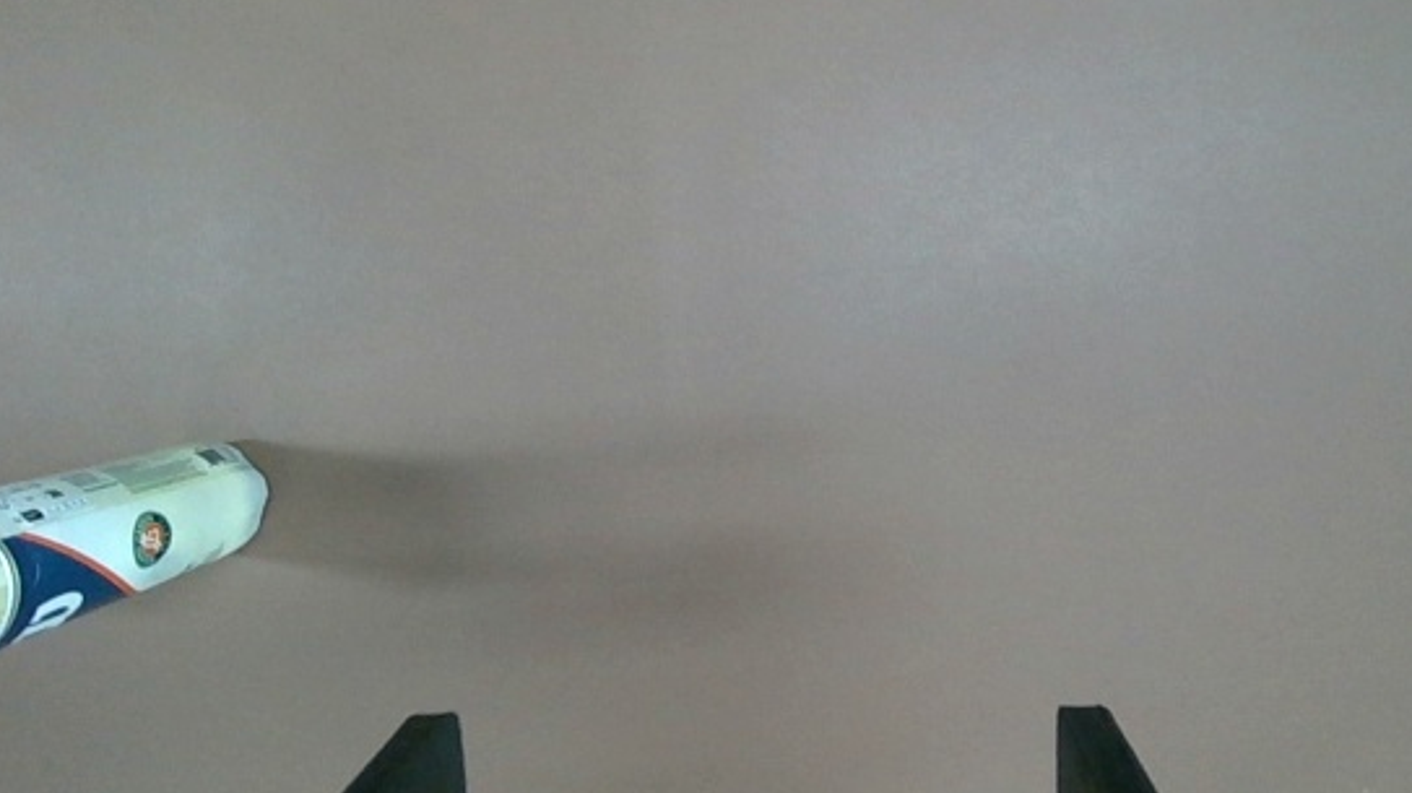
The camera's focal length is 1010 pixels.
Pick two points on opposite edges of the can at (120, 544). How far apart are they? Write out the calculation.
Real size: about 6.7 cm
Edge pixels: (94, 466), (136, 592)
Size in the image = sqrt((136 - 94)^2 + (592 - 466)^2) = 133 px
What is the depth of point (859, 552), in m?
0.630
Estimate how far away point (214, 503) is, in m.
0.559
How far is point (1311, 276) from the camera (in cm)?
61.3
